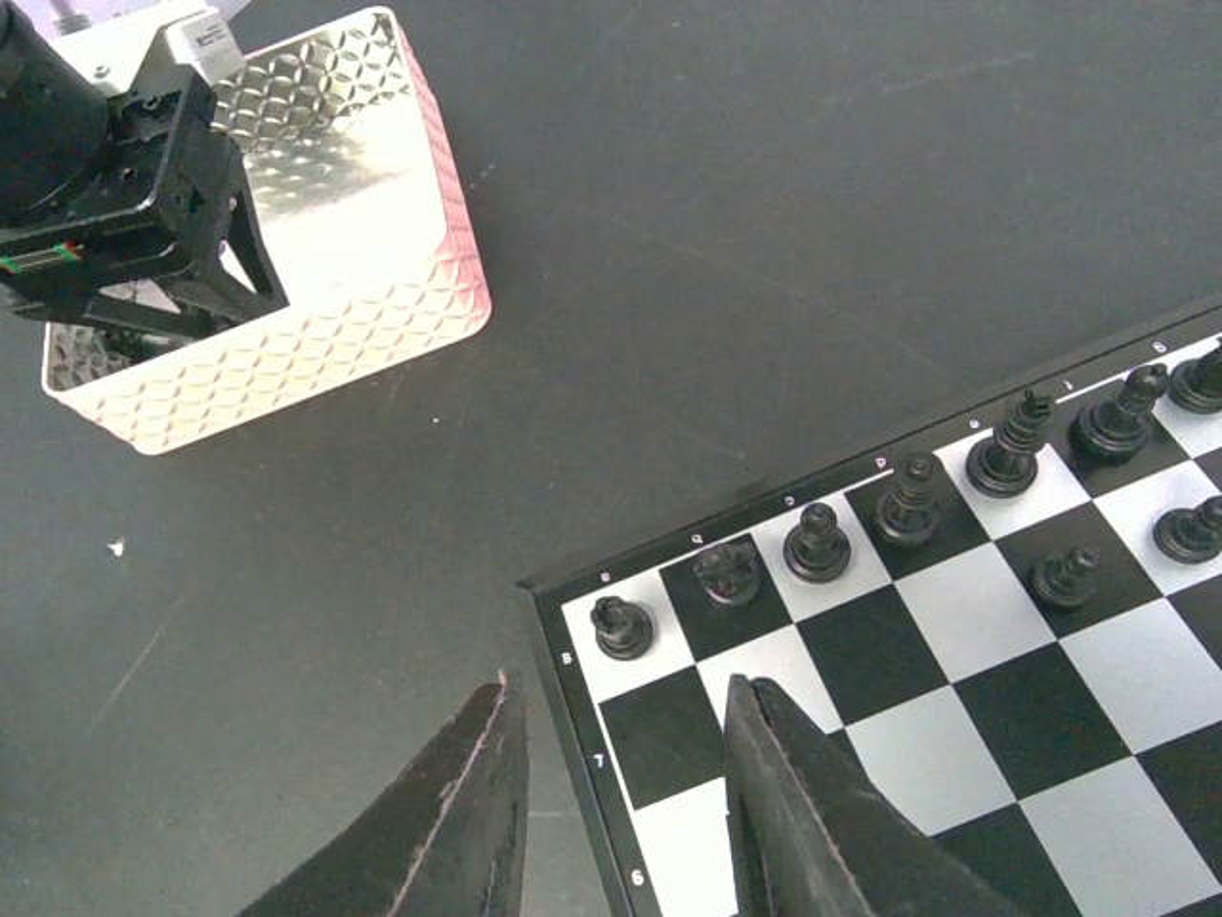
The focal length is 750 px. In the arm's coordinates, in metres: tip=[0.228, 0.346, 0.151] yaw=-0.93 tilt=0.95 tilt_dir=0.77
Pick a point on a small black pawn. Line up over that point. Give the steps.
Small black pawn: pixel (1186, 533)
Spot straight below the gripper: (707, 793)
Gap right in the image ≈ 0.135 m
Gap up in the image ≈ 0.062 m
Image right, in the arm's axes = (cos(yaw), sin(yaw)) = (cos(-0.93), sin(-0.93)) = (0.598, -0.802)
Image up, in the arm's axes = (-sin(yaw), cos(yaw)) = (0.802, 0.598)
Move = gap right × image right + gap up × image up = 0.135 × (0.598, -0.802) + 0.062 × (0.802, 0.598) = (0.130, -0.071) m
Target = tip + move = (0.228, 0.346) + (0.130, -0.071) = (0.358, 0.275) m
Distance to move = √(0.130² + (-0.071)²) = 0.148 m
Lined up already (within 0.02 m)? 0.148 ≥ 0.02, so no
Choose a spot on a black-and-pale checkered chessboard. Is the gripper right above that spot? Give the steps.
Black-and-pale checkered chessboard: pixel (1045, 740)
Spot straight below the gripper: (707, 793)
Gap right in the image ≈ 0.088 m
Gap up in the image ≈ 0.011 m
Image right, in the arm's axes = (cos(yaw), sin(yaw)) = (cos(-0.93), sin(-0.93)) = (0.598, -0.802)
Image up, in the arm's axes = (-sin(yaw), cos(yaw)) = (0.802, 0.598)
Move = gap right × image right + gap up × image up = 0.088 × (0.598, -0.802) + 0.011 × (0.802, 0.598) = (0.061, -0.064) m
Target = tip + move = (0.228, 0.346) + (0.061, -0.064) = (0.289, 0.282) m
Distance to move = √(0.061² + (-0.064)²) = 0.088 m
Lined up (within 0.02 m)? 0.088 ≥ 0.02, so no
